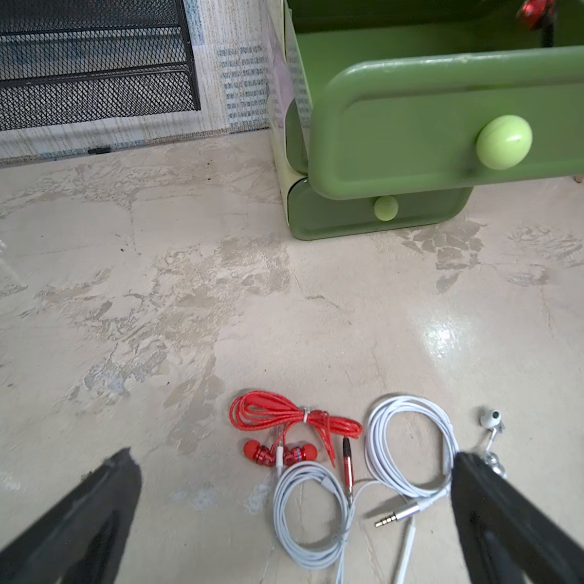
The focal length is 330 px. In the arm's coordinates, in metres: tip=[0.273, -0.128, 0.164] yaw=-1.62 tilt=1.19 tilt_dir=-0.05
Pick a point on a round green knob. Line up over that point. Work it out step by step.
Round green knob: at (505, 138)
Spot straight below the gripper: (298, 534)
Offset right in the picture ≈ 0.100 m
Offset up in the picture ≈ 0.126 m
Picture right, in the arm's axes = (cos(yaw), sin(yaw)) = (cos(-1.62), sin(-1.62)) = (-0.049, -0.999)
Picture up, in the arm's axes = (-sin(yaw), cos(yaw)) = (0.999, -0.049)
Move = offset right × picture right + offset up × picture up = 0.100 × (-0.049, -0.999) + 0.126 × (0.999, -0.049) = (0.121, -0.106) m
Target = tip + move = (0.273, -0.128) + (0.121, -0.106) = (0.394, -0.234) m
Length of the move = √(0.121² + (-0.106)²) = 0.161 m
Lined up before moving (within 0.02 m)? 0.161 ≥ 0.02, so no
